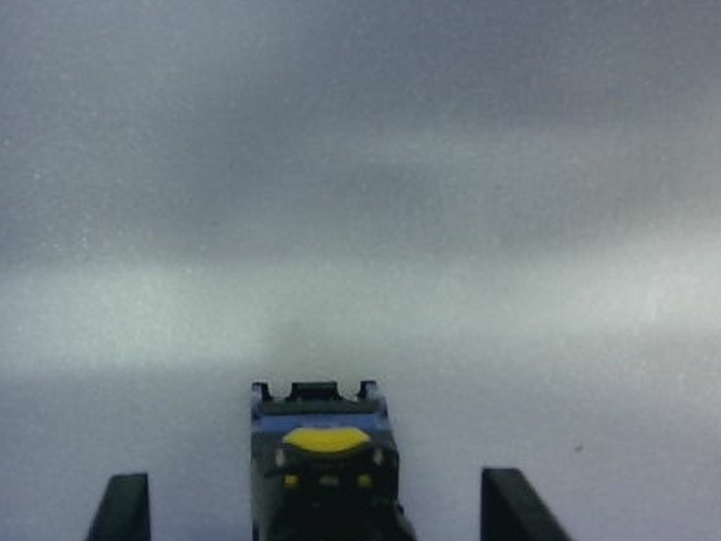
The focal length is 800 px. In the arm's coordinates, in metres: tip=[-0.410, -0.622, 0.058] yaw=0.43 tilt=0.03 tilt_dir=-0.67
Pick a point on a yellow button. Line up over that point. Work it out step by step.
Yellow button: pixel (316, 440)
Where the gripper would land: (313, 511)
Offset right in the image ≈ 0.001 m
Offset up in the image ≈ 0.010 m
Image right, in the arm's axes = (cos(yaw), sin(yaw)) = (cos(0.43), sin(0.43)) = (0.909, 0.417)
Image up, in the arm's axes = (-sin(yaw), cos(yaw)) = (-0.417, 0.909)
Move = offset right × image right + offset up × image up = 0.001 × (0.909, 0.417) + 0.010 × (-0.417, 0.909) = (-0.003, 0.010) m
Goal = tip + move = (-0.410, -0.622) + (-0.003, 0.010) = (-0.413, -0.612) m
Distance to move = √((-0.003)² + 0.010²) = 0.010 m
Lined up already (within 0.02 m)? 0.010 < 0.02, so yes
